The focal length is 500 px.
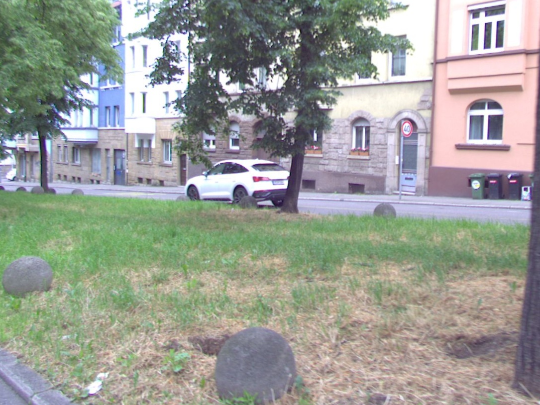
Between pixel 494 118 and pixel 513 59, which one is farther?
pixel 494 118

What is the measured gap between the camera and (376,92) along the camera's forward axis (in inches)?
831

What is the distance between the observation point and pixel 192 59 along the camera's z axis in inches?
392

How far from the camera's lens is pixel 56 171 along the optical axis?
50.1 metres

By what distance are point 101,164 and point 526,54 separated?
115ft

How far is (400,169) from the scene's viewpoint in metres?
18.1

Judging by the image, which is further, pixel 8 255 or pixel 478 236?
pixel 8 255

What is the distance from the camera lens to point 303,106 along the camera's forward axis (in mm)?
9133

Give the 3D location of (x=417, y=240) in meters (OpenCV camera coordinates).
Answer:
(1.96, 0.50, 6.48)

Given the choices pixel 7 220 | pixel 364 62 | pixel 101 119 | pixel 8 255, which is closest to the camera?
pixel 8 255

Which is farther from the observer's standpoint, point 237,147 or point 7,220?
point 237,147

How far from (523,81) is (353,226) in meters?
11.9

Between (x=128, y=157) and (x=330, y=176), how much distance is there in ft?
67.9

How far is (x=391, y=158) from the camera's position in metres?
20.7

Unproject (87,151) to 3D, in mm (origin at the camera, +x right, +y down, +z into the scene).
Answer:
(-15591, -4378, 44688)

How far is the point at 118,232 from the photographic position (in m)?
8.17

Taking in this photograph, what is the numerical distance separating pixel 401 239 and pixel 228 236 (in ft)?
8.09

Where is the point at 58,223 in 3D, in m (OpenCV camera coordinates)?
(-4.14, 0.37, 10.42)

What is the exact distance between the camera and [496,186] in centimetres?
1680

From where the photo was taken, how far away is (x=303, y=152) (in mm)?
9624

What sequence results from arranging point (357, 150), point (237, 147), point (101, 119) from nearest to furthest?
point (357, 150)
point (237, 147)
point (101, 119)

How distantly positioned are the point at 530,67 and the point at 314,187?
28.2 feet

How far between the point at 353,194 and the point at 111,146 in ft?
82.7
